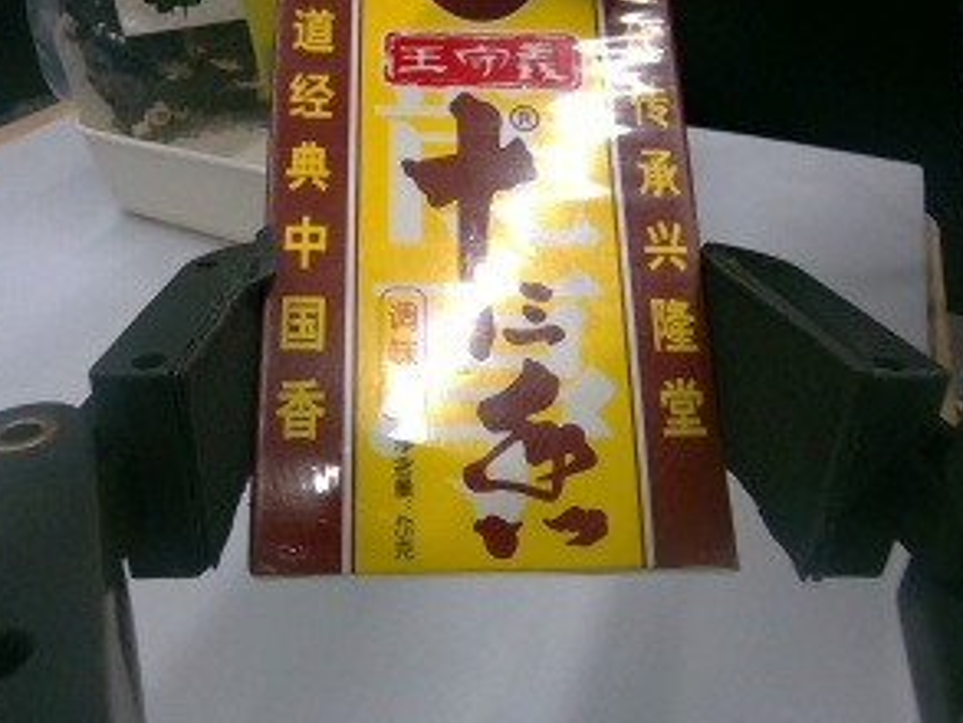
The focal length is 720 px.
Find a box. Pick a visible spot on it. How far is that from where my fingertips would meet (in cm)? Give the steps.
Where the fingertips would meet: pixel (468, 298), depth ≈ 10.8 cm
Box: pixel (488, 409), depth ≈ 8.2 cm
Ahead = object depth - fingertip depth = 8.2 - 10.8 = -2.6 cm
Right of the fingertips ≈ 0.1 cm
Down from the fingertips ≈ 1.4 cm
Total distance = √(ahead² + right² + down²) = √((-2.6)² + 0.1² + 1.4²) = 3.0 cm
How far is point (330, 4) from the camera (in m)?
0.096
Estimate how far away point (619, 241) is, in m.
0.089
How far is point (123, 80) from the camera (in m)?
0.329
